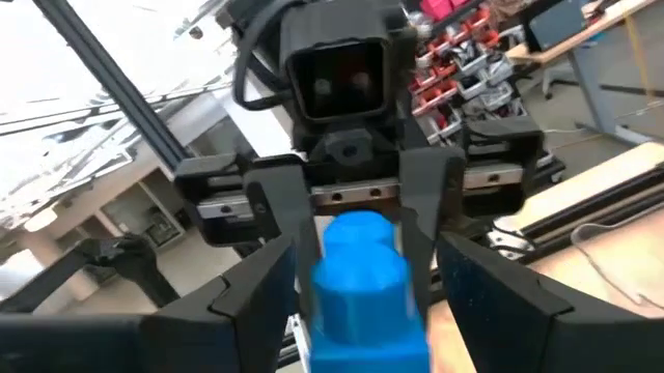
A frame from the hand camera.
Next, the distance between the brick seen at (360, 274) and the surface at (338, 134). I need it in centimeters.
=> roughly 9.4 cm
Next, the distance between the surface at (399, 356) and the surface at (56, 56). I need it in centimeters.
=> roughly 409.5 cm
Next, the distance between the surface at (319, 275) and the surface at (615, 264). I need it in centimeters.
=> roughly 57.7 cm
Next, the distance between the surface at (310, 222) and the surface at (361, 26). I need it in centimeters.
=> roughly 8.9 cm
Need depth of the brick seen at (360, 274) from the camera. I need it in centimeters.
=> It's roughly 8.9 cm from the lens.
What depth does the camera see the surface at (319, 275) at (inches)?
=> 3.7 in or so.
